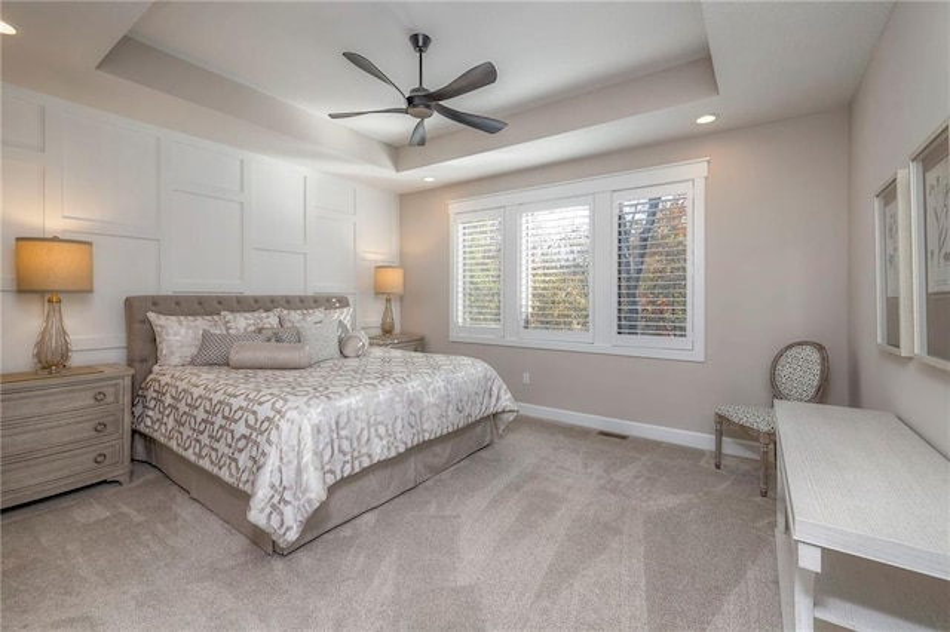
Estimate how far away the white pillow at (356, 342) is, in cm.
364.3
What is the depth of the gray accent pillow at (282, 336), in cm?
337.5
